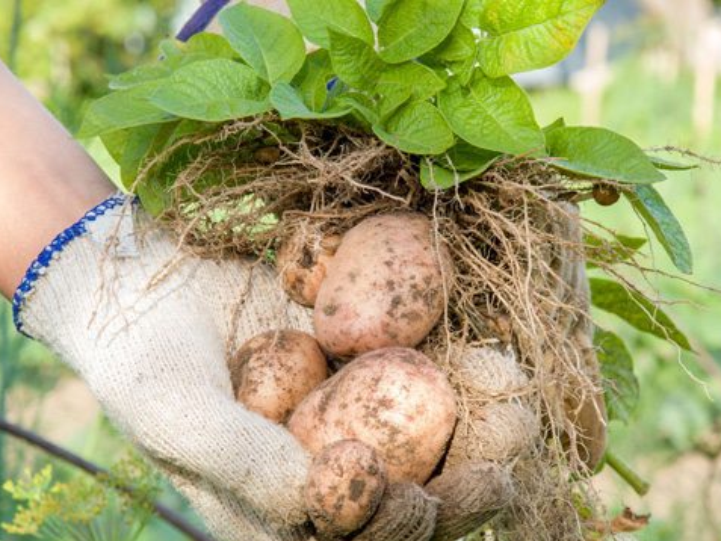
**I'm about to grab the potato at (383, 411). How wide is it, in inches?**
2.4 inches.

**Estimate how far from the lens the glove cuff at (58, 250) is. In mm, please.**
541 millimeters.

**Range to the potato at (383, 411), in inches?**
19.7 inches.

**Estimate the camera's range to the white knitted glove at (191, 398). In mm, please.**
511 millimeters.

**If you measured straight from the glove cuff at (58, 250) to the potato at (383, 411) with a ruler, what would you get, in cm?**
15.2 centimeters.

